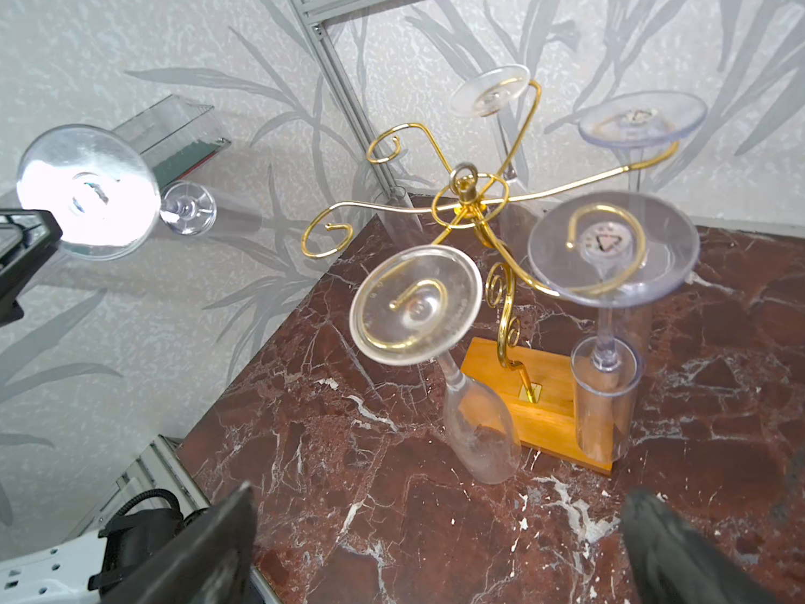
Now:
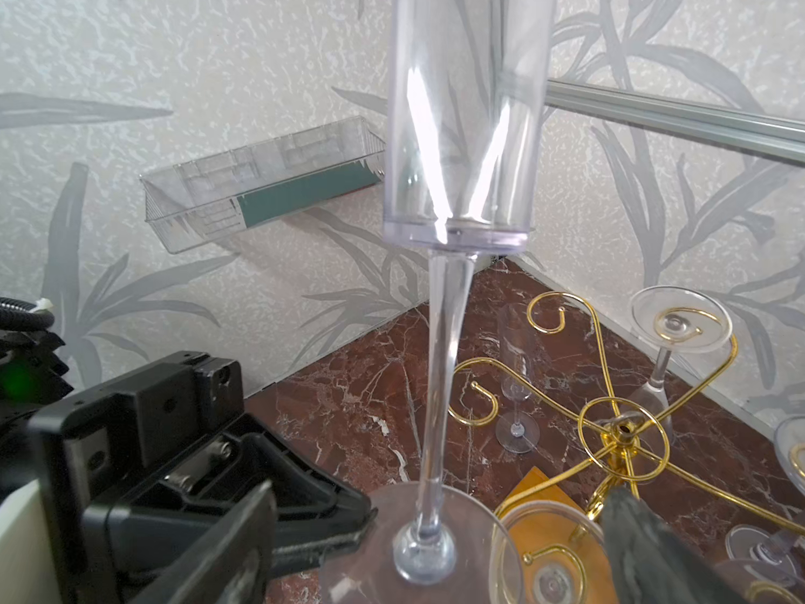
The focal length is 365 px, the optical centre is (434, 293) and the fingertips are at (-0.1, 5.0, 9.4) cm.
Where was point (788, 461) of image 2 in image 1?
[592, 136]
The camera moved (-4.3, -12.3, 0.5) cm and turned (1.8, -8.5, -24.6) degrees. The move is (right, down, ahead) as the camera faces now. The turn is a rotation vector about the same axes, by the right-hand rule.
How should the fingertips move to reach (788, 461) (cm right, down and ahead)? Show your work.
In image 1: (592, 136)
Lens distortion: small, but non-square pixels can throw off triangulation
Estimated depth ≈ 21.2 cm
Right of the camera ≈ 20.7 cm
Down from the camera ≈ 9.2 cm
From the fingertips = (right, down, depth) − fingertips = (20.7, 9.2, 21.2) − (-0.1, 5.0, 9.4) = (20.8, 4.2, 11.8) cm
Is that point where the fingertips would close? no
